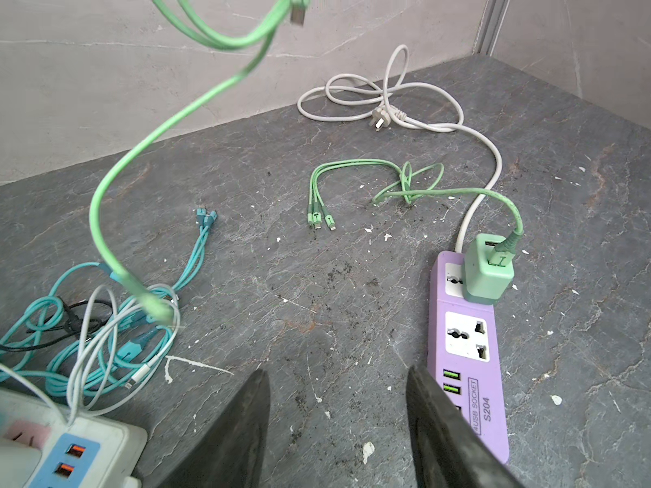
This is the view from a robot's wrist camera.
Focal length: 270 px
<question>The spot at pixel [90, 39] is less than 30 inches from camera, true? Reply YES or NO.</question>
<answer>YES</answer>
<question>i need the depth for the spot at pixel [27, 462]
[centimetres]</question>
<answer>19.7 centimetres</answer>
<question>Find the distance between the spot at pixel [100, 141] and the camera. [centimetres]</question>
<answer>47.4 centimetres</answer>
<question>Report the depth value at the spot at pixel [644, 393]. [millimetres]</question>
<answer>219 millimetres</answer>
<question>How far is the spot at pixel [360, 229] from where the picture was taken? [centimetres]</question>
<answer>33.9 centimetres</answer>
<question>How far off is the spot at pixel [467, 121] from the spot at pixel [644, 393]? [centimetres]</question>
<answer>40.2 centimetres</answer>
